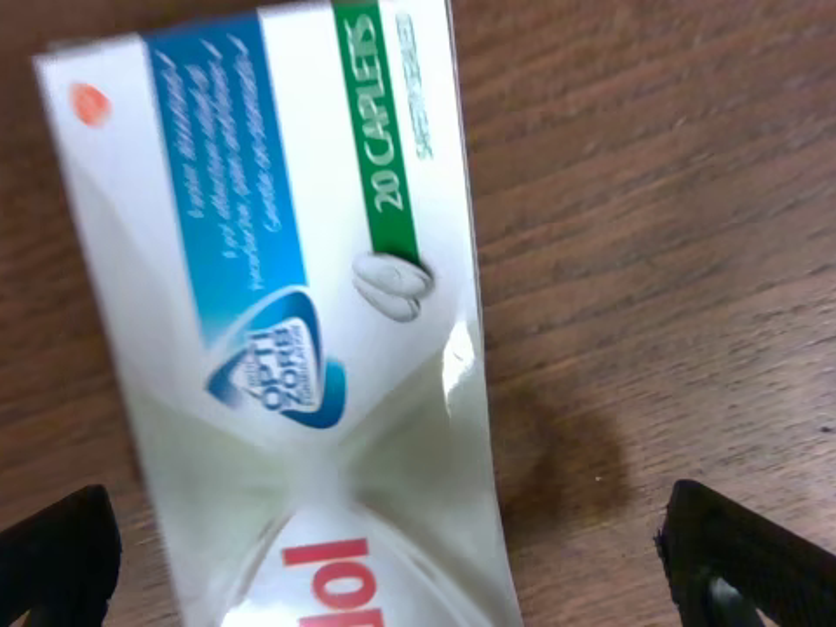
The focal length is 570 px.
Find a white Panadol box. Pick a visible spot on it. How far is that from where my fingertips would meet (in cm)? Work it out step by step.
Where the fingertips would meet: at (389, 514), depth ≈ 9.5 cm
White Panadol box: at (260, 138), depth ≈ 7.0 cm
Forward = object depth - fingertip depth = 7.0 - 9.5 = -2.5 cm
Right of the fingertips ≈ -1.6 cm
Down from the fingertips ≈ -5.5 cm
Straight-line distance = √(forward² + right² + down²) = √((-2.5)² + (-1.6)² + (-5.5)²) = 6.2 cm
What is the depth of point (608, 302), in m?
0.101
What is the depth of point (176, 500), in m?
0.078
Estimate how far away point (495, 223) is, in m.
0.099
